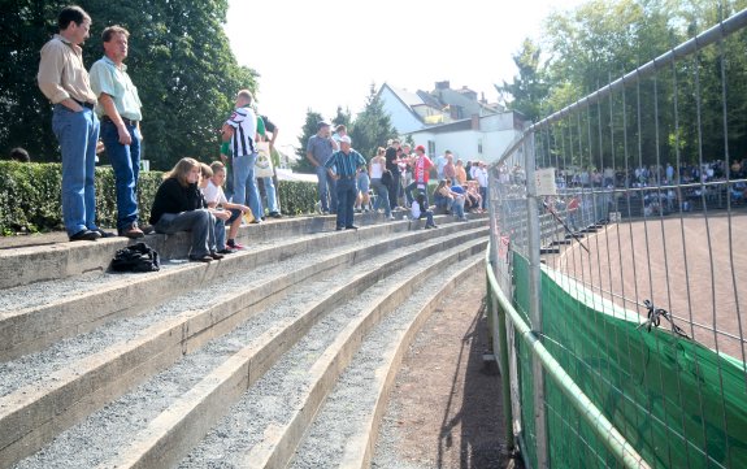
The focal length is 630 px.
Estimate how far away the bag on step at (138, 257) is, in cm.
502.0
